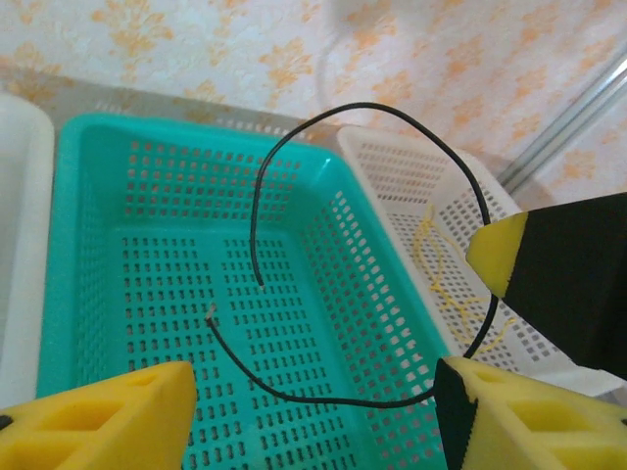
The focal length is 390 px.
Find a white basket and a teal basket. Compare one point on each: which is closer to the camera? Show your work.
White basket: pixel (409, 173), depth ~ 55.5 cm
Teal basket: pixel (153, 193), depth ~ 35.9 cm
Compare the depths: 35.9 < 55.5
Closer to the camera: teal basket
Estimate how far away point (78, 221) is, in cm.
24.4
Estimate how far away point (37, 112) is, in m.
0.282
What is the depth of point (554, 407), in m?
0.069
